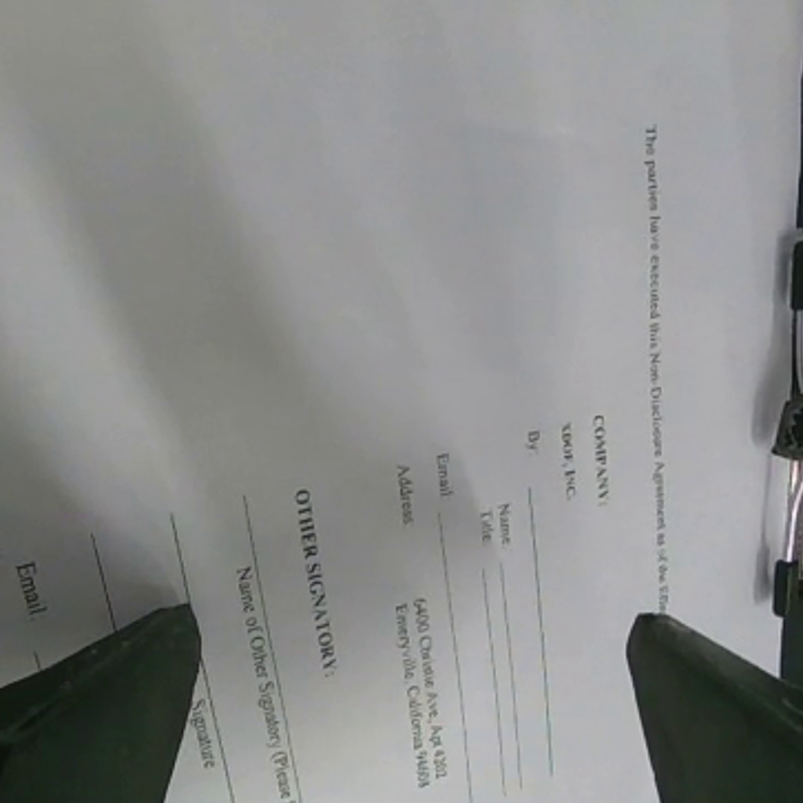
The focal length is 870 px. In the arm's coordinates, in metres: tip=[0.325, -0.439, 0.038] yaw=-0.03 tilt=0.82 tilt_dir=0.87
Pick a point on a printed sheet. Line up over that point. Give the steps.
Printed sheet: pixel (262, 273)
Spot straight below the gripper: (340, 594)
Gap right in the image ≈ -0.015 m
Gap up in the image ≈ 0.060 m
Image right, in the arm's axes = (cos(yaw), sin(yaw)) = (cos(-0.03), sin(-0.03)) = (1.000, -0.030)
Image up, in the arm's axes = (-sin(yaw), cos(yaw)) = (0.030, 1.000)
Move = gap right × image right + gap up × image up = -0.015 × (1.000, -0.030) + 0.060 × (0.030, 1.000) = (-0.013, 0.060) m
Goal = tip + move = (0.325, -0.439) + (-0.013, 0.060) = (0.312, -0.379) m
Length of the move = √((-0.013)² + 0.060²) = 0.061 m
Lined up before the move (within 0.02 m)? 0.061 ≥ 0.02, so no
